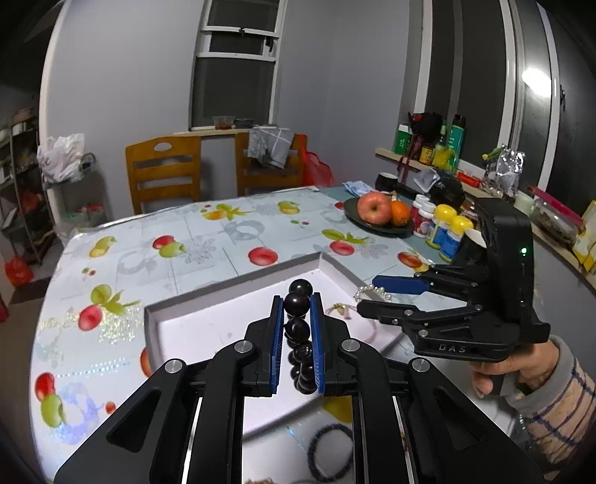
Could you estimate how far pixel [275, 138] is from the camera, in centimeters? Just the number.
117.3
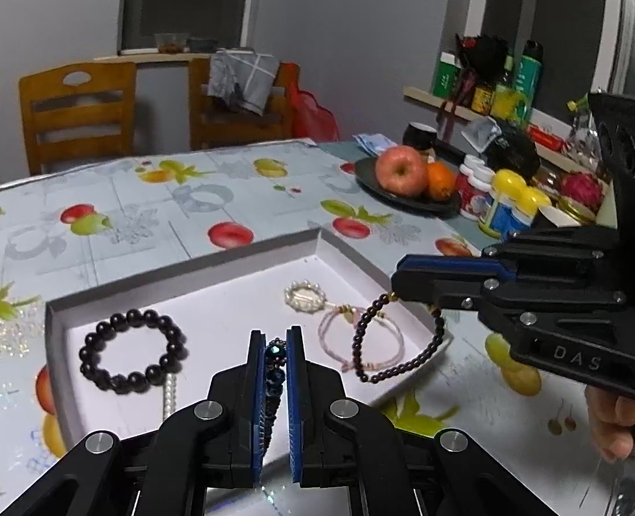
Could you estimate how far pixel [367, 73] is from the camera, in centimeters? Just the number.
124.9
